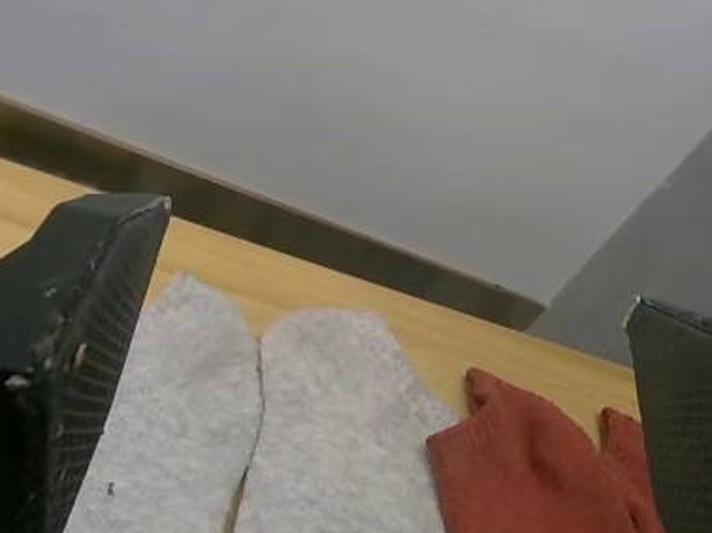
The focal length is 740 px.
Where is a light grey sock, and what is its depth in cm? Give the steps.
Position in the image: (339, 469)
Edge pixels: (242, 493), (439, 515)
Span in the image = sqrt((439 - 242)**2 + (515 - 493)**2) = 198 px
Actual span ~ 6.7 cm
Depth = focal length * actual span / span in the image = 740 * 6.7 / 198 = 25.0 cm
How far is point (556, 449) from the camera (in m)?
0.277
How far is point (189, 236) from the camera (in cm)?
33.1
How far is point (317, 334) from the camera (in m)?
0.299
